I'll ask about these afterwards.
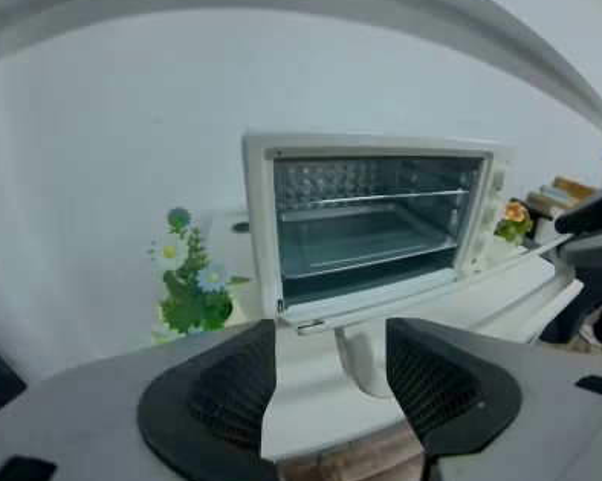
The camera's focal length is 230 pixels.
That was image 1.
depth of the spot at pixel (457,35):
0.515 m.
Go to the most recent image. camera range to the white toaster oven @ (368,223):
0.463 m.
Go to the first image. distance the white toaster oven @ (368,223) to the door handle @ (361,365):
0.280 m.
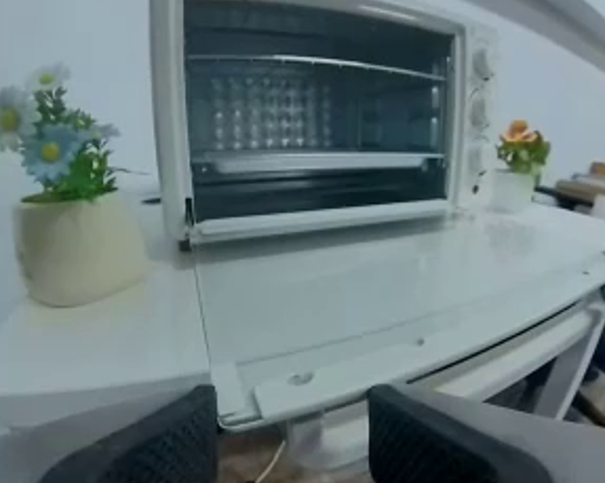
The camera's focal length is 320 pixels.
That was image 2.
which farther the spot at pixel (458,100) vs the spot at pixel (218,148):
The spot at pixel (218,148).
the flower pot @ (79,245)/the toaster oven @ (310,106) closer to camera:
The flower pot.
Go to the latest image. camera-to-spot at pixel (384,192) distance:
0.386 m.
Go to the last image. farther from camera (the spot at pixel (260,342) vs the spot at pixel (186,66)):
The spot at pixel (186,66).
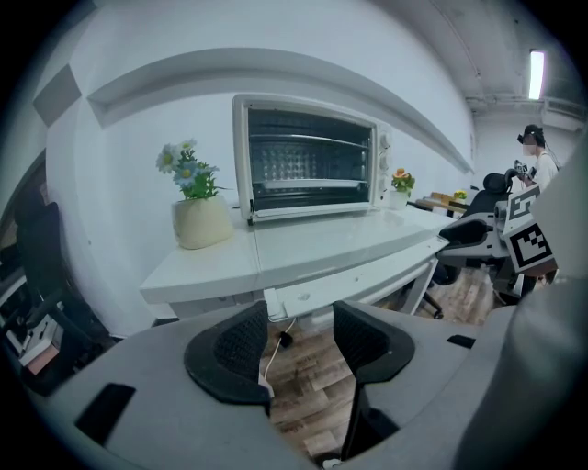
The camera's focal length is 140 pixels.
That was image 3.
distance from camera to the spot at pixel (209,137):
0.495 m.
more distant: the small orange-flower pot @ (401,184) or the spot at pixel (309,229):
The small orange-flower pot @ (401,184).
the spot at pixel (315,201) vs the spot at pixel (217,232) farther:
The spot at pixel (315,201).
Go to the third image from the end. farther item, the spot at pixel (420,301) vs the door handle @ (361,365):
The spot at pixel (420,301).
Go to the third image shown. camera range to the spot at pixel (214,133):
0.499 m.
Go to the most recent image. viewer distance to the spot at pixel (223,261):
0.160 m.
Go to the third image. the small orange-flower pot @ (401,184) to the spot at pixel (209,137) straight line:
0.811 m.
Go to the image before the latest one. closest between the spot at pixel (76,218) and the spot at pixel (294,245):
The spot at pixel (76,218).
